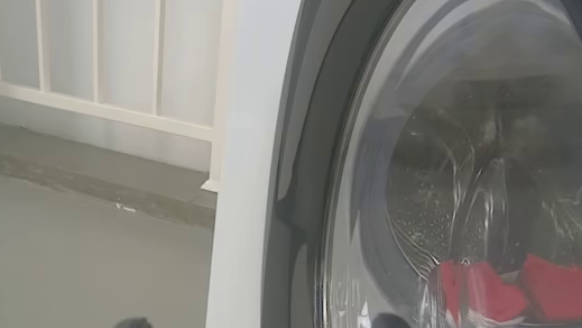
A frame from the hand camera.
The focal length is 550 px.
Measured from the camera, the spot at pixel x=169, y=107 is 1.3 meters away.
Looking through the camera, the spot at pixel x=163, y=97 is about 1.3 meters away.
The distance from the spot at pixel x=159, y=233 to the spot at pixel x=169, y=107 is 0.3 meters.
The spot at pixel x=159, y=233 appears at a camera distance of 1.3 meters.
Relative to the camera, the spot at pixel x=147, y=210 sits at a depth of 1.4 meters.
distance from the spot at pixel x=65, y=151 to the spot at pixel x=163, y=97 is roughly 0.4 meters
